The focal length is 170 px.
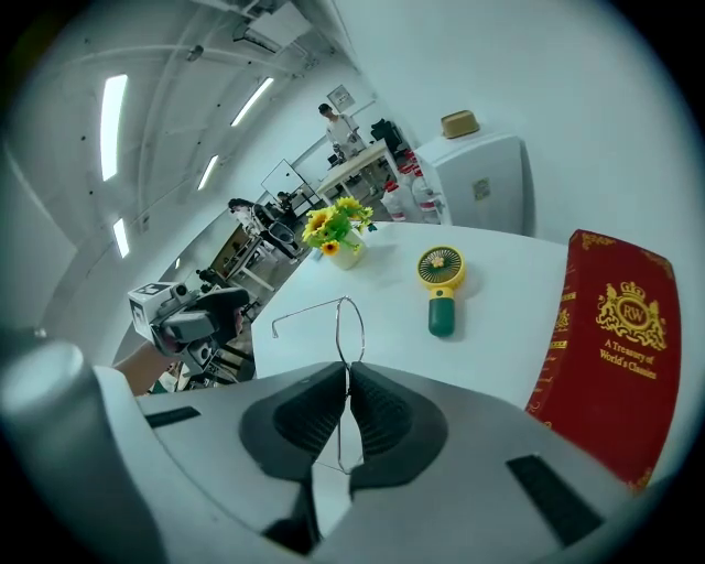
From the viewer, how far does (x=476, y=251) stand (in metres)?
0.26

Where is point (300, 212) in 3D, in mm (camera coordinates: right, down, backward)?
(-1567, -2209, -5015)

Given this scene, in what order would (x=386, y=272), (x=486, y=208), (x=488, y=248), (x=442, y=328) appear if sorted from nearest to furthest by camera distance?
(x=442, y=328), (x=488, y=248), (x=386, y=272), (x=486, y=208)

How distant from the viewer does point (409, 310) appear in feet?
0.91

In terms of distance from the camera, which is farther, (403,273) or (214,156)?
(214,156)

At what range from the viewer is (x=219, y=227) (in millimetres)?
4804

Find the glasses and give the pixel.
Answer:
(347, 326)

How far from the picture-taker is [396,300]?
30.8 cm

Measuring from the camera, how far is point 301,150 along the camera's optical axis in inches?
151.14

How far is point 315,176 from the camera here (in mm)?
4424

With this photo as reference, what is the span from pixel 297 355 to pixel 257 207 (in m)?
2.91

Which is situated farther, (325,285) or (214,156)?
(214,156)

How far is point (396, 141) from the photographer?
3.15m

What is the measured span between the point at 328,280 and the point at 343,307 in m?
0.14

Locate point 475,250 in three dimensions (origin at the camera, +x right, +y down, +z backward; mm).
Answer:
(228, -55, -258)

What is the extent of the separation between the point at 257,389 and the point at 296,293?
53.4cm

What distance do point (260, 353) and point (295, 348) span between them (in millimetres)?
192

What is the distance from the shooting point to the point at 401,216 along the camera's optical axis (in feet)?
5.17
